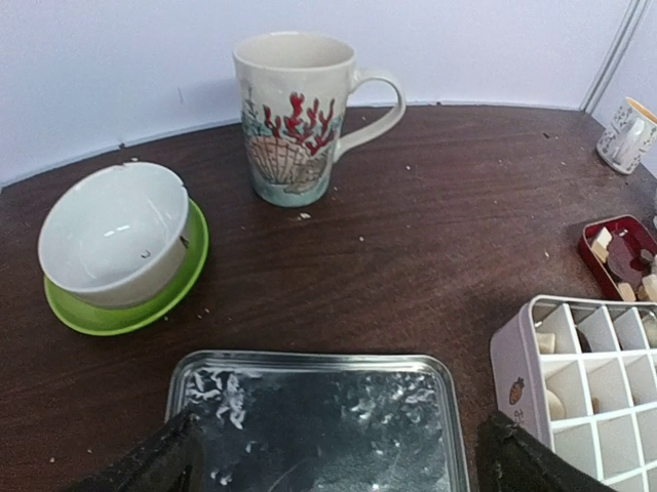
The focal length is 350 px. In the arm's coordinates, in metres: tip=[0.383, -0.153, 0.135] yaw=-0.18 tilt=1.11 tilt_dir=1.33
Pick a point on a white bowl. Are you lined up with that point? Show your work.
White bowl: at (113, 235)
Where the gripper would land, going straight down: (319, 465)
Error right in the image ~ -0.176 m
Error up in the image ~ 0.147 m
Image right, in the arm's axes = (cos(yaw), sin(yaw)) = (cos(-0.18), sin(-0.18)) = (0.984, -0.179)
Image up, in the arm's axes = (-sin(yaw), cos(yaw)) = (0.179, 0.984)
Move = error right * image right + error up * image up = -0.176 * (0.984, -0.179) + 0.147 * (0.179, 0.984) = (-0.147, 0.176) m
Goal = tip + move = (0.383, -0.153) + (-0.147, 0.176) = (0.236, 0.023) m
Length of the move = sqrt((-0.147)**2 + 0.176**2) = 0.229 m
Lined up (within 0.02 m)? 0.229 >= 0.02, so no
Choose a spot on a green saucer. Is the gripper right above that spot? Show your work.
Green saucer: at (89, 320)
Where the gripper would land, going straight down: (319, 465)
Error right in the image ~ -0.173 m
Error up in the image ~ 0.075 m
Image right, in the arm's axes = (cos(yaw), sin(yaw)) = (cos(-0.18), sin(-0.18)) = (0.984, -0.179)
Image up, in the arm's axes = (-sin(yaw), cos(yaw)) = (0.179, 0.984)
Move = error right * image right + error up * image up = -0.173 * (0.984, -0.179) + 0.075 * (0.179, 0.984) = (-0.157, 0.105) m
Goal = tip + move = (0.383, -0.153) + (-0.157, 0.105) = (0.226, -0.048) m
Length of the move = sqrt((-0.157)**2 + 0.105**2) = 0.189 m
Lined up (within 0.02 m)? 0.189 >= 0.02, so no
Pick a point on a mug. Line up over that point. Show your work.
Mug: at (298, 77)
Where the gripper would land, going straight down: (319, 465)
Error right in the image ~ -0.029 m
Error up in the image ~ 0.201 m
Image right, in the arm's axes = (cos(yaw), sin(yaw)) = (cos(-0.18), sin(-0.18)) = (0.984, -0.179)
Image up, in the arm's axes = (-sin(yaw), cos(yaw)) = (0.179, 0.984)
Move = error right * image right + error up * image up = -0.029 * (0.984, -0.179) + 0.201 * (0.179, 0.984) = (0.007, 0.203) m
Goal = tip + move = (0.383, -0.153) + (0.007, 0.203) = (0.390, 0.050) m
Length of the move = sqrt(0.007**2 + 0.203**2) = 0.203 m
Lined up before the move (within 0.02 m)? 0.203 >= 0.02, so no
